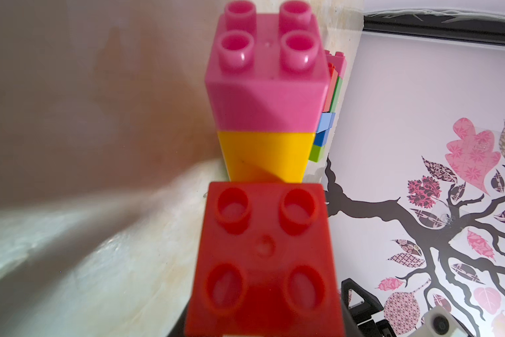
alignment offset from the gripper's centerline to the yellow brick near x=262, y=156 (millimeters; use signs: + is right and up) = [+1, +47]
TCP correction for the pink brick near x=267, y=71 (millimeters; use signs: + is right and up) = [+2, +77]
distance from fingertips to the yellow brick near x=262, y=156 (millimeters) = 48
